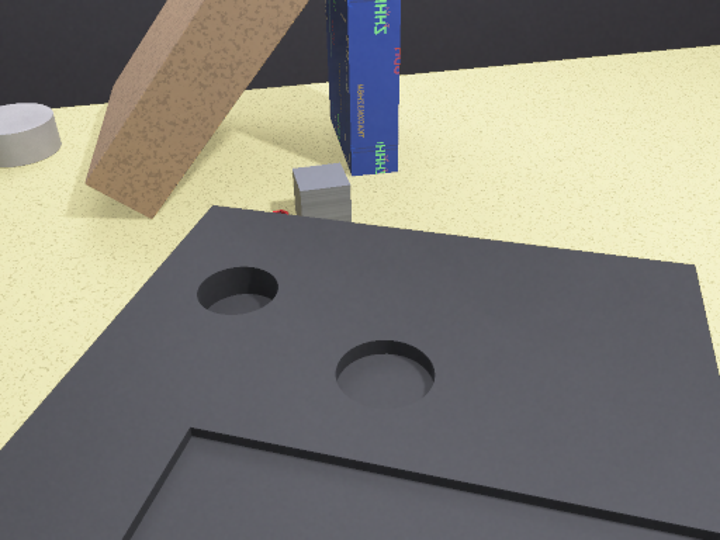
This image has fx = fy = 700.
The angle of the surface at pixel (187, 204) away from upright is 90 degrees.
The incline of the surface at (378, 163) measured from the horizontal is 90 degrees.
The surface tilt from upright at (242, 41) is 0 degrees.
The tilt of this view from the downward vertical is 55 degrees.
